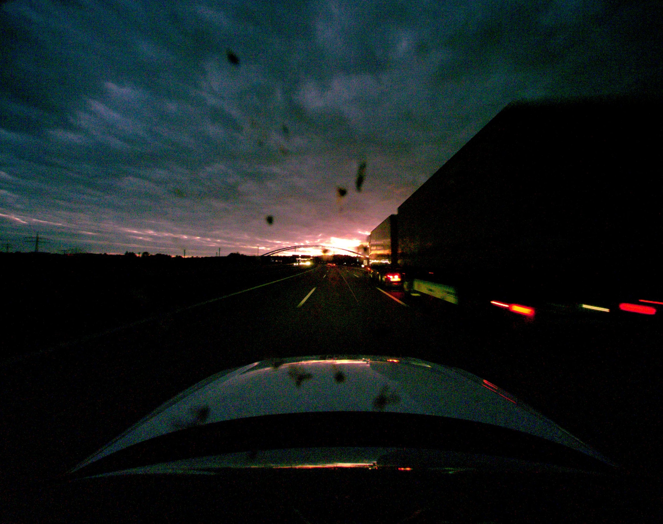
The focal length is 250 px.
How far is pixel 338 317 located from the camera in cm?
682

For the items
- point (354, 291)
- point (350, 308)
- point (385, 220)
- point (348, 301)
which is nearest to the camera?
point (350, 308)

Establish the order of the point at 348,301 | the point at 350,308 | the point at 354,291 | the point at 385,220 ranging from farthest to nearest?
the point at 385,220, the point at 354,291, the point at 348,301, the point at 350,308

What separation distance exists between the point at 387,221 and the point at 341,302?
597 cm

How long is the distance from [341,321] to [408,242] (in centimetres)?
467

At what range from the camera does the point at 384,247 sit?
1441 centimetres

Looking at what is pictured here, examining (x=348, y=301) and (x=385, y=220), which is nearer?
(x=348, y=301)

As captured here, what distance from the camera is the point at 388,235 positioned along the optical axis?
13.4 metres

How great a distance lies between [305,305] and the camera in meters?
8.99

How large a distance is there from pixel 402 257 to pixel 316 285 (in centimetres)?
681

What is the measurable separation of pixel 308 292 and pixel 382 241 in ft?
18.3

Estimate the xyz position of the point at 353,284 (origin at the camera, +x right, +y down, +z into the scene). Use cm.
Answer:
(118, 164, 1708)

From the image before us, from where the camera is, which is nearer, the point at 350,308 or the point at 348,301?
the point at 350,308

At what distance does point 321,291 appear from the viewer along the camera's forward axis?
43.6ft

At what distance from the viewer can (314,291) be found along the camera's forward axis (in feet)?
43.4

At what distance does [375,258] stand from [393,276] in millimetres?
5444

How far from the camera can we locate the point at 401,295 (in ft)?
36.2

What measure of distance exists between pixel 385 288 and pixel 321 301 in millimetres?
5264

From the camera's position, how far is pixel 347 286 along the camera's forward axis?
1586cm

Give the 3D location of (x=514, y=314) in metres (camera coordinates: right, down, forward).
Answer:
(2.83, 0.85, 3.95)

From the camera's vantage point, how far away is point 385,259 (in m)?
14.2

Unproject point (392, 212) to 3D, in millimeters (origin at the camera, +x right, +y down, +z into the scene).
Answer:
(2754, -2335, 12185)
